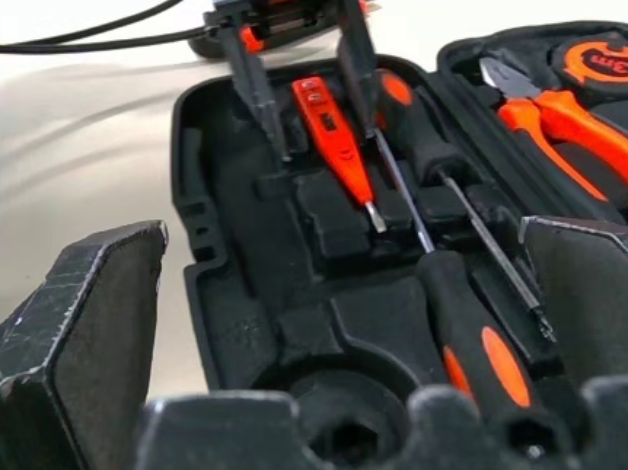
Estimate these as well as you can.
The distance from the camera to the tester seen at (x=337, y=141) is 28 cm.
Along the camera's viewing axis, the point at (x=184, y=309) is 24 cm out.
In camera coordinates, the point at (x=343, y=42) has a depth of 29 cm.
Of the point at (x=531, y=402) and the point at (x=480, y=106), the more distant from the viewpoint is the point at (x=480, y=106).
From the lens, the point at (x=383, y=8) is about 45 cm away.
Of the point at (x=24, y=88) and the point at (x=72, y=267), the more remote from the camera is the point at (x=24, y=88).
